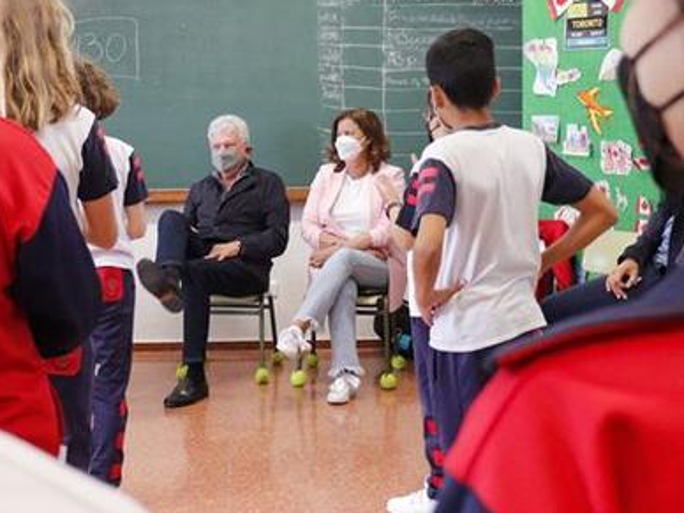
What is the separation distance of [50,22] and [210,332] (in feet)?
12.8

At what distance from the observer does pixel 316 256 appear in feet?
19.7

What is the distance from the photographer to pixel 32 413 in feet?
6.84

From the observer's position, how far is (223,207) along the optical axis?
594 centimetres

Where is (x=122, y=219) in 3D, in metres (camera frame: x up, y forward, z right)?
(0.10, 3.58, -0.60)

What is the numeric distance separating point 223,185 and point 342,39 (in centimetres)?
96

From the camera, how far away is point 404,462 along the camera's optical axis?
15.0 ft

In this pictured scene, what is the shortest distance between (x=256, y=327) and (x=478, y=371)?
10.6ft

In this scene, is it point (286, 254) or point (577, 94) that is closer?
point (577, 94)

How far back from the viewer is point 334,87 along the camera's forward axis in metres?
6.35

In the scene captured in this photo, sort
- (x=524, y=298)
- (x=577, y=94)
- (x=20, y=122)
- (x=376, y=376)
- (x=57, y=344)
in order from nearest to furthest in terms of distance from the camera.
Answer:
1. (x=57, y=344)
2. (x=20, y=122)
3. (x=524, y=298)
4. (x=577, y=94)
5. (x=376, y=376)

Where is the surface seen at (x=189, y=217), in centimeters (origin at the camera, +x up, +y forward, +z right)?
(18, 599, -70)

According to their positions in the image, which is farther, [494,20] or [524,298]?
[494,20]

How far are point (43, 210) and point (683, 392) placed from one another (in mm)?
1370

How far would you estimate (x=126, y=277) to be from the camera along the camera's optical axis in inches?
143

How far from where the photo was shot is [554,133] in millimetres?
5292

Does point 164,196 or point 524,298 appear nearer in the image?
point 524,298

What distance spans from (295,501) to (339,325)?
180 cm

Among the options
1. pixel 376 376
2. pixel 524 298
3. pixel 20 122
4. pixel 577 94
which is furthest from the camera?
pixel 376 376

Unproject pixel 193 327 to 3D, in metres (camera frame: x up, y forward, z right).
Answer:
(-0.31, 5.76, -0.66)

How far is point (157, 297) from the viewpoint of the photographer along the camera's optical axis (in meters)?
5.53

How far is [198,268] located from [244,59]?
44.9 inches

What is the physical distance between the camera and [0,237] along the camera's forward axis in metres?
1.95
